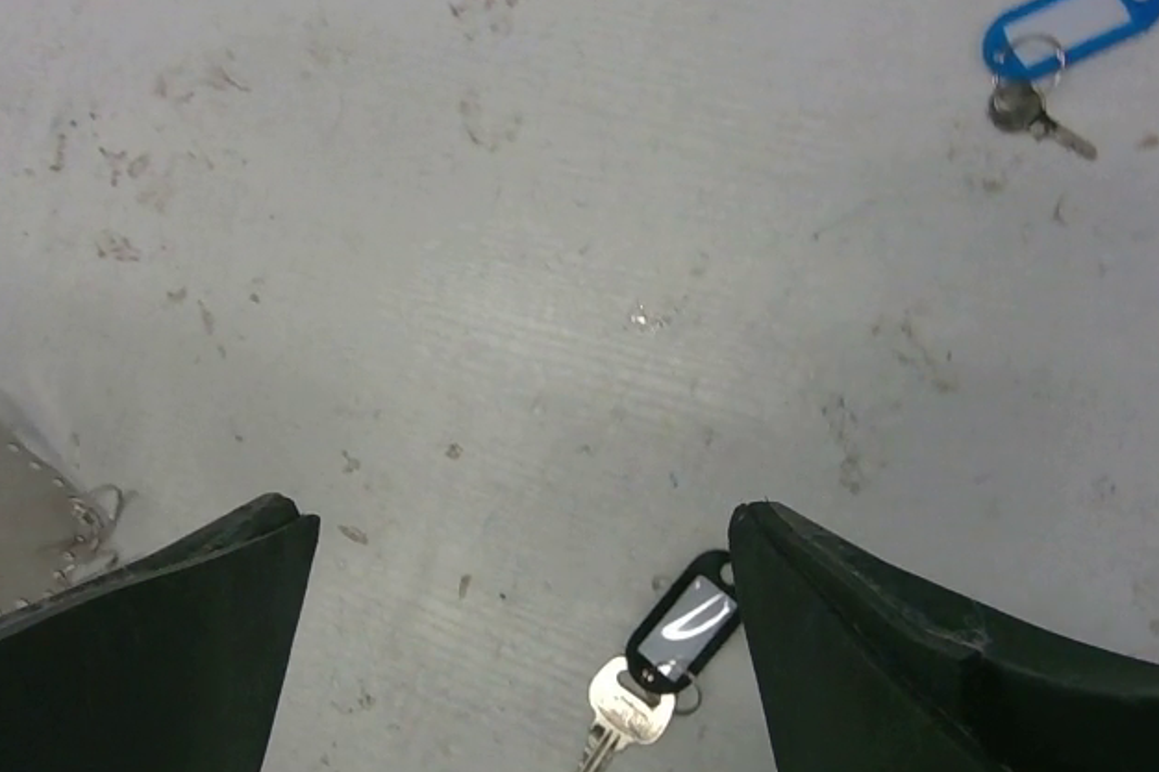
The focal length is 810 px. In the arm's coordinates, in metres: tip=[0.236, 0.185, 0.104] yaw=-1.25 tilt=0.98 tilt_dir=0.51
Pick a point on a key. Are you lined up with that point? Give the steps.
Key: at (628, 722)
Spot straight below the gripper: (610, 493)
Gap right in the image ≈ 0.006 m
Gap up in the image ≈ -0.068 m
Image right, in the arm's axes = (cos(yaw), sin(yaw)) = (cos(-1.25), sin(-1.25)) = (0.315, -0.949)
Image up, in the arm's axes = (-sin(yaw), cos(yaw)) = (0.949, 0.315)
Move = gap right × image right + gap up × image up = 0.006 × (0.315, -0.949) + (-0.068) × (0.949, 0.315) = (-0.063, -0.027) m
Goal = tip + move = (0.236, 0.185) + (-0.063, -0.027) = (0.173, 0.158) m
Distance to move = √((-0.063)² + (-0.027)²) = 0.069 m
Lined up (within 0.02 m)? 0.069 ≥ 0.02, so no
